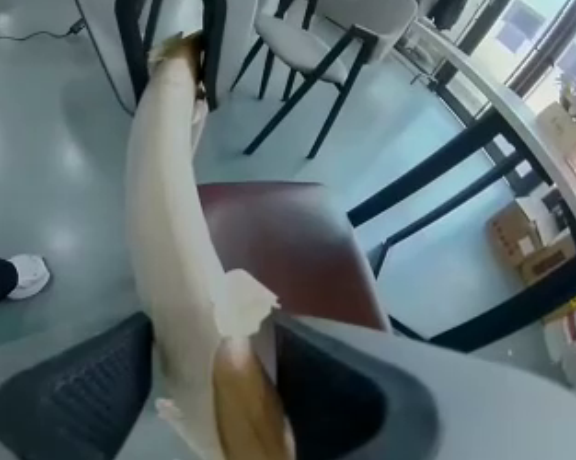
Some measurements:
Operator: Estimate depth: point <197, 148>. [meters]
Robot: 1.046 meters
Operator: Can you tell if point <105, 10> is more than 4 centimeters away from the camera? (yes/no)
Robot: yes
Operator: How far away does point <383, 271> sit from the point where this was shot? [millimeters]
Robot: 1201 millimeters
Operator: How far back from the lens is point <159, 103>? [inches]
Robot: 4.6 inches
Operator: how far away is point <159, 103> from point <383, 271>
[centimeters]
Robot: 120.6 centimeters
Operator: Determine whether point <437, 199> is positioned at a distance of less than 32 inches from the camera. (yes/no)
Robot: no
